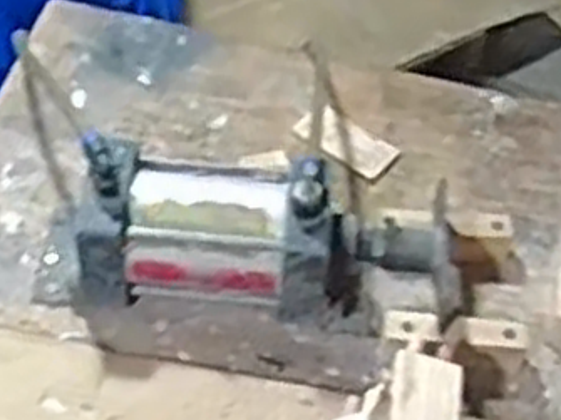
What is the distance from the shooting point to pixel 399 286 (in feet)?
3.081

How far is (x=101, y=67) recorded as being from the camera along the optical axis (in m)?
1.120

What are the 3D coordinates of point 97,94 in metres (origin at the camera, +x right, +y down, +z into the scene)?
(-0.170, -0.107, 1.098)

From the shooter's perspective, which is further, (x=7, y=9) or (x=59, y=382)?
(x=7, y=9)

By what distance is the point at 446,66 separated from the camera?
2128mm

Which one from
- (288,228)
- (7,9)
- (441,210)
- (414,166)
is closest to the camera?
(288,228)

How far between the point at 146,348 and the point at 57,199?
17.1cm

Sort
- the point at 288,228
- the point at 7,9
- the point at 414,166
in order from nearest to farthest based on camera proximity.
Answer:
1. the point at 288,228
2. the point at 414,166
3. the point at 7,9

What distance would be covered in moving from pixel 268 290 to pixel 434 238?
131 millimetres

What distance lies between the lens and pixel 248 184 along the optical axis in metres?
0.890

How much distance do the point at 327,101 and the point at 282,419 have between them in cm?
35.1

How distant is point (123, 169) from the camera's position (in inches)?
34.69

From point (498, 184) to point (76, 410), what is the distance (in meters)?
0.419

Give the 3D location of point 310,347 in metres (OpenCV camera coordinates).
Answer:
(0.023, 0.106, 0.906)

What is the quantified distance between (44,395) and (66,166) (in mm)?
242

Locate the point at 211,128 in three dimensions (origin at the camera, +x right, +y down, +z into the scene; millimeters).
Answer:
(-62, -74, 1066)

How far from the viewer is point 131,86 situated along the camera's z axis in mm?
1104

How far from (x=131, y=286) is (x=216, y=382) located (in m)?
0.100

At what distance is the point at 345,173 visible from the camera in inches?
40.14

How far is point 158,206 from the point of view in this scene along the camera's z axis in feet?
2.845

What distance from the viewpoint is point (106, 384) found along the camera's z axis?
2.845 ft

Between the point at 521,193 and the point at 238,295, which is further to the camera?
the point at 521,193

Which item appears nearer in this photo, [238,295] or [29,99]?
[238,295]
